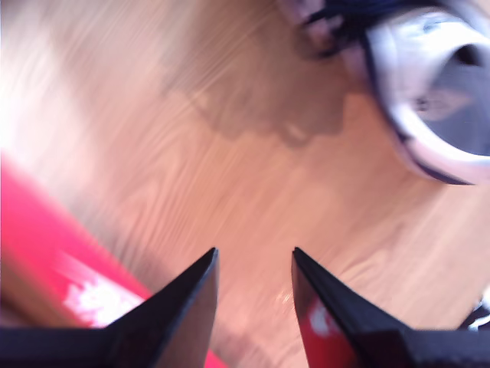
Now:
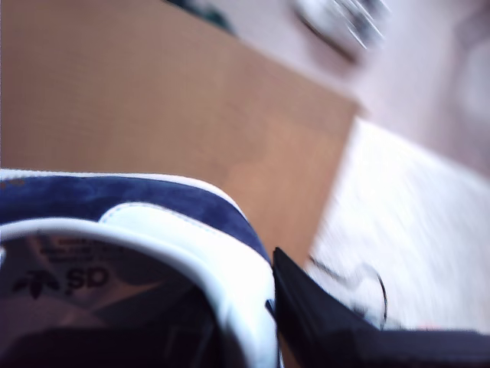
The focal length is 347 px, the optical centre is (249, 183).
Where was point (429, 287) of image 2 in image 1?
out of view
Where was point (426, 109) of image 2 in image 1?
out of view
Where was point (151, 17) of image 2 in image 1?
out of view
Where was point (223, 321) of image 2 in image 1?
moved
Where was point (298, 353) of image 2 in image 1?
on the gripper
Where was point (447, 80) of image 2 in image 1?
out of view
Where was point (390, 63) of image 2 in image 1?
out of view
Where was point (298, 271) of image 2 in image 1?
on the gripper
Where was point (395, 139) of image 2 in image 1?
out of view
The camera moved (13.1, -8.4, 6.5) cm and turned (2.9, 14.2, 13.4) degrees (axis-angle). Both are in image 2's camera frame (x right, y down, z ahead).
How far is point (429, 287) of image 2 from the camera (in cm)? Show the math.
Same point in image 1: out of view, so can't triangulate
Depth by eye ≈ 36.2 cm
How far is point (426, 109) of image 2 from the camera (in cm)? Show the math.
Same point in image 1: out of view, so can't triangulate
Depth by eye ≈ 37.2 cm
